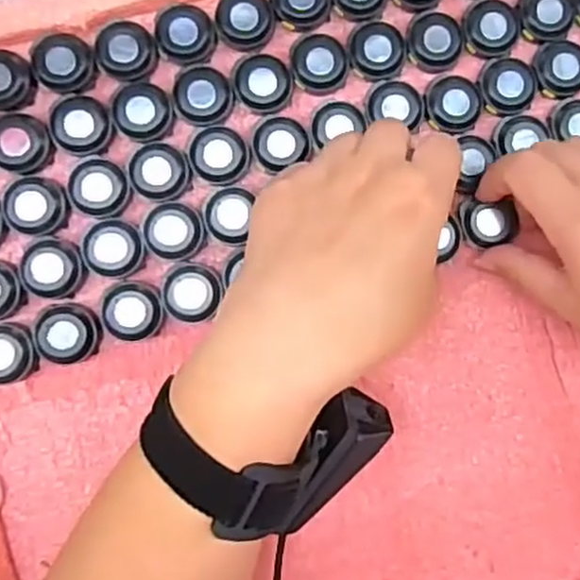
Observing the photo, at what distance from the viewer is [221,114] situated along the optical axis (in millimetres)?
366

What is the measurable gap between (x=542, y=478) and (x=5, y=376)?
272 mm

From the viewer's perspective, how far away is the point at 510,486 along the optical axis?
0.369 m

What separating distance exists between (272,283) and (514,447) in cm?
17.9

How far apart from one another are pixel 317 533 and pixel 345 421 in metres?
0.095

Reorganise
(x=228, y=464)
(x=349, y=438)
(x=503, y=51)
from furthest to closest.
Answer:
(x=503, y=51) > (x=349, y=438) > (x=228, y=464)

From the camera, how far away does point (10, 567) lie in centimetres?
38.2

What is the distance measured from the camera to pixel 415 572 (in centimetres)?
37.2

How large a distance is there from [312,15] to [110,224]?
0.476 feet

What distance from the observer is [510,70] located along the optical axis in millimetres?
353

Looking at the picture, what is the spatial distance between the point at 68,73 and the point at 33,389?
15.7 centimetres

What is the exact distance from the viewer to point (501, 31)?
1.160 ft

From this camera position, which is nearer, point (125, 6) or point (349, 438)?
point (349, 438)

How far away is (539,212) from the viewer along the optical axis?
299 mm

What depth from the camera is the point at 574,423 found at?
36.4cm

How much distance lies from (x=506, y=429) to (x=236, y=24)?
0.816ft

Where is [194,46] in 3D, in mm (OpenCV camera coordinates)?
(-47, -122, 362)

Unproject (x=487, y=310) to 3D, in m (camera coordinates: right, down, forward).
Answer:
(0.104, 0.011, 0.367)

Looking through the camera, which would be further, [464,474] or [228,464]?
[464,474]

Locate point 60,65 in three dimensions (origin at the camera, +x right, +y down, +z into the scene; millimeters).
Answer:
(-110, -111, 366)

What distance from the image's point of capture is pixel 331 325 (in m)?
0.262

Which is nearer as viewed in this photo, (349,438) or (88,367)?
(349,438)

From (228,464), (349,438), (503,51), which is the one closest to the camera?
(228,464)
